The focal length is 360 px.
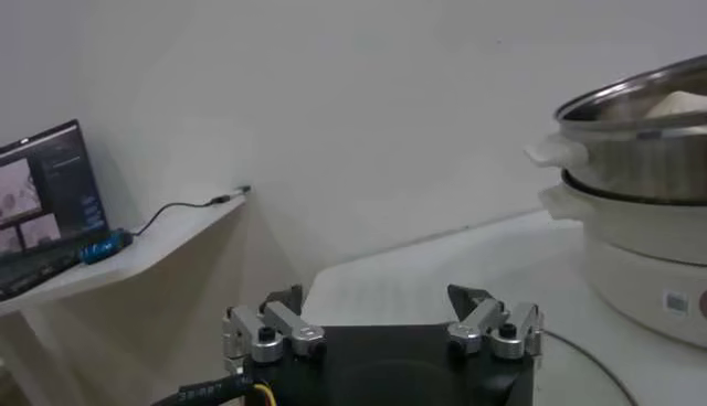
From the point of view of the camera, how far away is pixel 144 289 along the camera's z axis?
886 millimetres

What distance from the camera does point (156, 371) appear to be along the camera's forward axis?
954 millimetres

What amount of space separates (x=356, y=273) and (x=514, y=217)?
0.332 meters

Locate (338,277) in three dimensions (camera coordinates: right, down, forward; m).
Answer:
(-0.036, 0.140, 0.718)

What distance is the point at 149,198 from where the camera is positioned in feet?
2.678

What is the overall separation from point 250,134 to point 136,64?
0.272m

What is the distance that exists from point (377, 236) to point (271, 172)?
0.855 ft

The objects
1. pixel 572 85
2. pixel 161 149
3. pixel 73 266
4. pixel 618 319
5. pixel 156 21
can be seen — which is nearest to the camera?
pixel 618 319

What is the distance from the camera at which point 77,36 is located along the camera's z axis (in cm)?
73.4

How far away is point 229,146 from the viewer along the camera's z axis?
758 mm

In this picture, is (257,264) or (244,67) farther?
(257,264)

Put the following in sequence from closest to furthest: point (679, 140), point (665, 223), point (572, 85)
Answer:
point (679, 140) → point (665, 223) → point (572, 85)

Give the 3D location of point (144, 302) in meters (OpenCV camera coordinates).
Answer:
(-0.530, 0.240, 0.897)

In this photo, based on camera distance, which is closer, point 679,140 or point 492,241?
point 679,140

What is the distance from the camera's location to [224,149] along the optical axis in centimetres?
76.1

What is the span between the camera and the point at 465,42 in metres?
0.643

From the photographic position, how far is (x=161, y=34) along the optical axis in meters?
0.712

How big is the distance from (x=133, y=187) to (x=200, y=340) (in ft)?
1.336

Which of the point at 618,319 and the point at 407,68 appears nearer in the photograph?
the point at 618,319

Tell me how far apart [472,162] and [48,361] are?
1.000 m

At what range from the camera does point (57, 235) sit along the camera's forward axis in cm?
77.8

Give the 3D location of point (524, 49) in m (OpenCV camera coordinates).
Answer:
(0.294, -0.276, 0.633)

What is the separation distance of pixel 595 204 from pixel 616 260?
0.064 m
